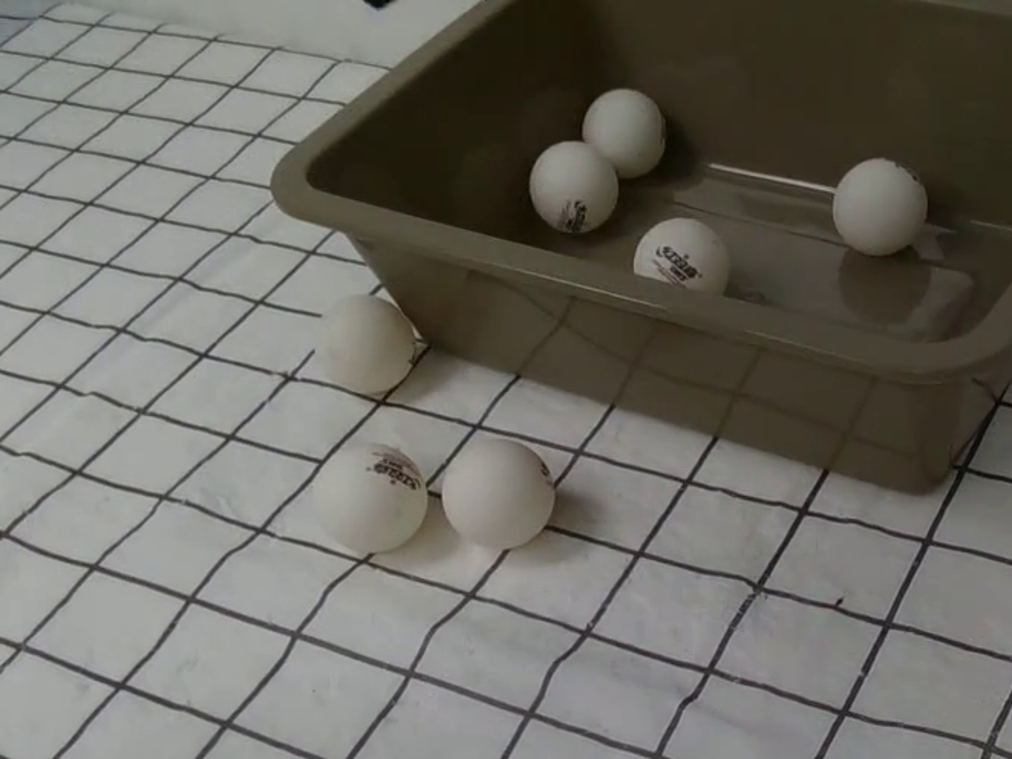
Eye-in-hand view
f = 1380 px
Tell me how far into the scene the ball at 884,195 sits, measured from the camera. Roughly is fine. about 23 inches
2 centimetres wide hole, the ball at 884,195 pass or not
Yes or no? no
